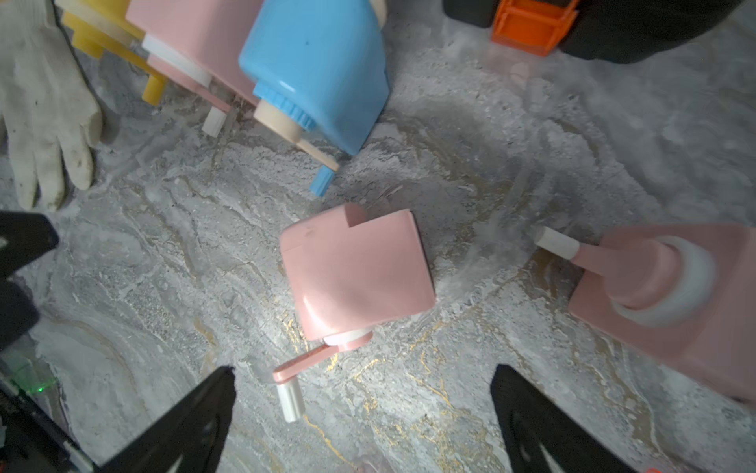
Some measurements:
After a 20 millimetres push forward along its pointing axis, is the end effector still shy of the pink pencil sharpener at (356, 275)? Answer yes or no. Yes
Where is the pink pencil sharpener at (356, 275) left-right relative to the gripper fingers, and how far? A rough figure will do. Left: 7 millimetres
In the gripper frame, how far must I translate up or down so I'm aligned with the pink pencil sharpener at (356, 275)? A rough figure will do. Up: 5 millimetres
